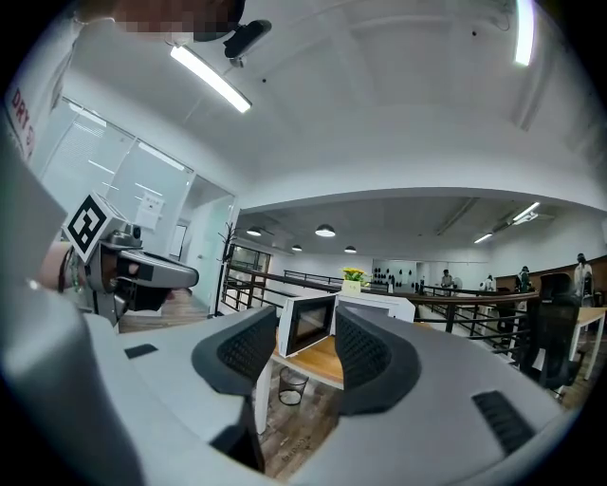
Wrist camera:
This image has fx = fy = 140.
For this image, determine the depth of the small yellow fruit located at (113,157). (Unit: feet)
Not in frame.
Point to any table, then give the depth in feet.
(318,361), 1.6ft
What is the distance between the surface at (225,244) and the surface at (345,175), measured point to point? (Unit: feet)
7.4ft.
